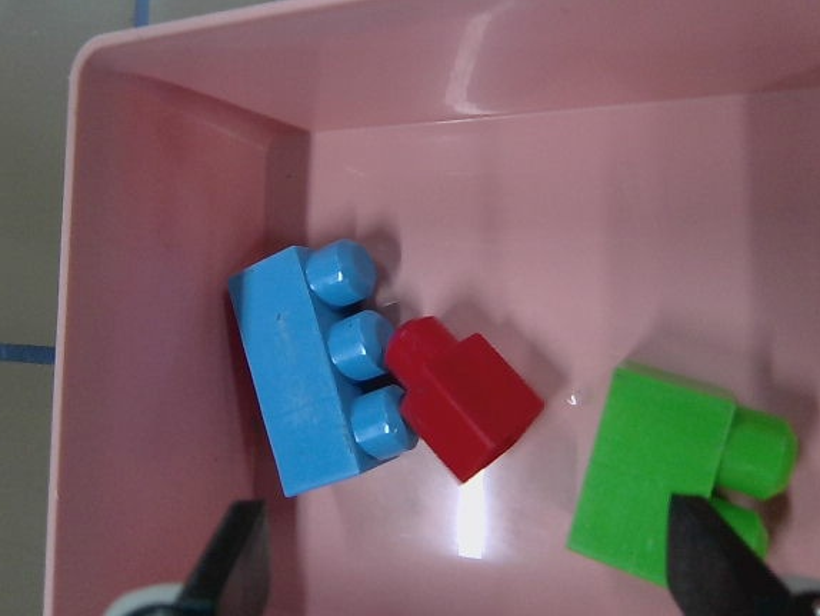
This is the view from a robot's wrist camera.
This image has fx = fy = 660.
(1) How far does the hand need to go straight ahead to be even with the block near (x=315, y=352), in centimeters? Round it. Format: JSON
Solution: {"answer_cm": 11}
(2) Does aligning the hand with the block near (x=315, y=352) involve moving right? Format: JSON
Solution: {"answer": false}
